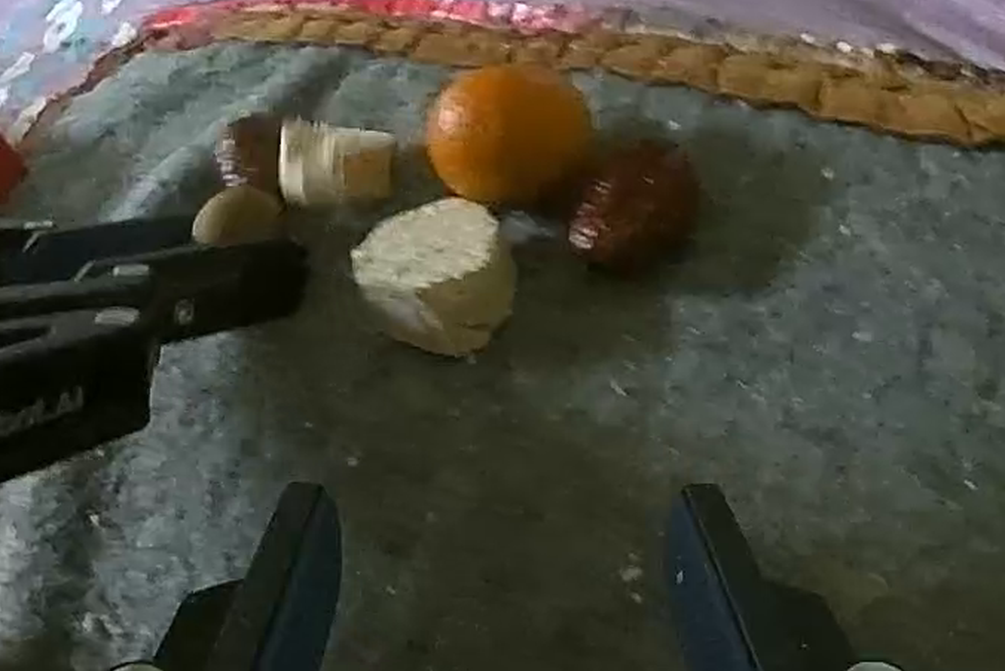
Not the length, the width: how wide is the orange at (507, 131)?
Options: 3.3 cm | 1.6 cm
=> 3.3 cm
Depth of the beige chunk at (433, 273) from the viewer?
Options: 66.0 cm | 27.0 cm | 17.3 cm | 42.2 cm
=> 17.3 cm
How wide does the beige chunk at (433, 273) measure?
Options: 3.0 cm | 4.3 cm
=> 3.0 cm
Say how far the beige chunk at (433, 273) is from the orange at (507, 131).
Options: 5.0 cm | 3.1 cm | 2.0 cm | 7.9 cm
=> 3.1 cm
